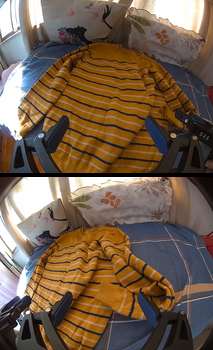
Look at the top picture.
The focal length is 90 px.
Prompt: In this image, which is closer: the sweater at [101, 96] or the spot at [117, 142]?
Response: the spot at [117, 142]

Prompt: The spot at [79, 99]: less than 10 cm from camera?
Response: no

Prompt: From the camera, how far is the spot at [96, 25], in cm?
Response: 31.0 cm

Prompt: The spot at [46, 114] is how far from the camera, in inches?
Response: 7.7 in

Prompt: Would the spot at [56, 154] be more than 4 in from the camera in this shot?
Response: yes

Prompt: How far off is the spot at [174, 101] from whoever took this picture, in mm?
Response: 229 mm

